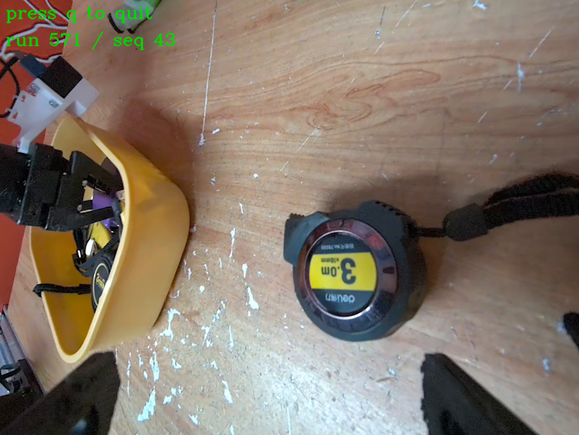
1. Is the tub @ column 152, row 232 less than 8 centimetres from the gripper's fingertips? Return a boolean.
False
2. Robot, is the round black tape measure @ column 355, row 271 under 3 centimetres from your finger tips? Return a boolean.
False
